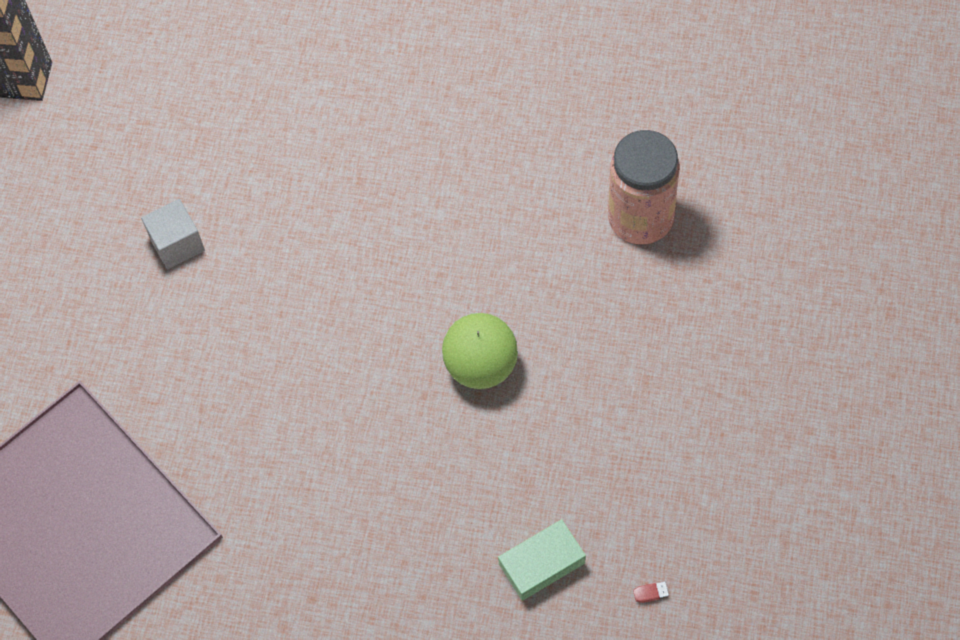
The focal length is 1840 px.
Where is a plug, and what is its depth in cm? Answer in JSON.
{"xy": [650, 592], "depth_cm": 184.3}
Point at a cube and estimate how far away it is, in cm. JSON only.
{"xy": [173, 233], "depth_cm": 199.6}
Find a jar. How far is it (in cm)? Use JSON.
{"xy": [643, 187], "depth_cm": 190.8}
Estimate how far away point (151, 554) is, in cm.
188.5
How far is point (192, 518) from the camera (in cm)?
190.0
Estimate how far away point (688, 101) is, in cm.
209.9
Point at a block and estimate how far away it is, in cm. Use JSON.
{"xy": [542, 559], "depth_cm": 184.5}
